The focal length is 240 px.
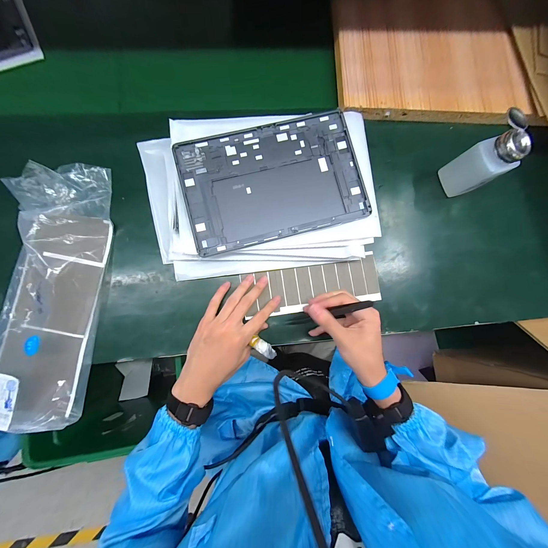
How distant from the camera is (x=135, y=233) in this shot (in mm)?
360

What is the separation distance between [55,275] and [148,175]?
187mm

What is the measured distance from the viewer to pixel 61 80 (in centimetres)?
39.5

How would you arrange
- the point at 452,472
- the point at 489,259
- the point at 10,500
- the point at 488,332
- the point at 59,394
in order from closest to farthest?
the point at 452,472
the point at 59,394
the point at 489,259
the point at 488,332
the point at 10,500

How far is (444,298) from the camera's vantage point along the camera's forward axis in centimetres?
39.8

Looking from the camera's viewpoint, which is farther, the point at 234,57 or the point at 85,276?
the point at 234,57

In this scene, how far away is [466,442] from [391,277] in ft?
0.781

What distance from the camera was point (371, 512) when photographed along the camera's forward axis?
0.633 ft

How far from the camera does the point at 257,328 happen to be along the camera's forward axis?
1.088ft

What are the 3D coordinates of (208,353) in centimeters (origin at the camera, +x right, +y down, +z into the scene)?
(-8.8, 10.7, 31.9)

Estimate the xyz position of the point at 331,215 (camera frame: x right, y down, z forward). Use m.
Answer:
(0.083, -0.085, 0.343)

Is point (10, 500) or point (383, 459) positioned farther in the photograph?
point (10, 500)

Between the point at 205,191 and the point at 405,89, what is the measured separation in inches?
14.93

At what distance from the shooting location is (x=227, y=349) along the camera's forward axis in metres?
0.313

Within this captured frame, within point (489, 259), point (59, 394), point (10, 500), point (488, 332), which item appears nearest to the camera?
point (59, 394)

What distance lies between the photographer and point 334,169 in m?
0.352

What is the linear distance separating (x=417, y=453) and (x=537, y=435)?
202mm

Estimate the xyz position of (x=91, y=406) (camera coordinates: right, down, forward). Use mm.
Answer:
(-470, 341, 611)

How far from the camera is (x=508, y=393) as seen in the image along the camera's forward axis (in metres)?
0.364

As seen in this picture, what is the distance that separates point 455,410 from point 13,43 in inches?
37.80

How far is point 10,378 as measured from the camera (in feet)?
1.021

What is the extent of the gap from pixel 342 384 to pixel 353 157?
39.7cm
